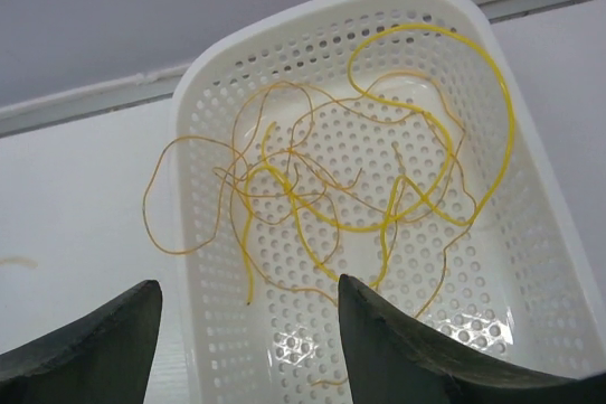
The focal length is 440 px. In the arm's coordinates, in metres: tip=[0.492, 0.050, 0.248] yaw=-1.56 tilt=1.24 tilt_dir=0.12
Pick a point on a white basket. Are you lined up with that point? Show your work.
White basket: at (519, 300)
Going straight down, the gripper lands at: (343, 347)
Offset right in the image ~ 0.126 m
Offset up in the image ~ 0.025 m
Image right, in the arm's axes = (cos(yaw), sin(yaw)) = (cos(-1.56), sin(-1.56)) = (0.011, -1.000)
Image up, in the arm's axes = (-sin(yaw), cos(yaw)) = (1.000, 0.011)
Move = offset right * image right + offset up * image up = 0.126 * (0.011, -1.000) + 0.025 * (1.000, 0.011) = (0.026, -0.126) m
Target = tip + move = (0.492, 0.050) + (0.026, -0.126) = (0.518, -0.076) m
Distance to move = sqrt(0.026**2 + (-0.126)**2) = 0.129 m
Lined up (within 0.02 m)? 0.129 >= 0.02, so no
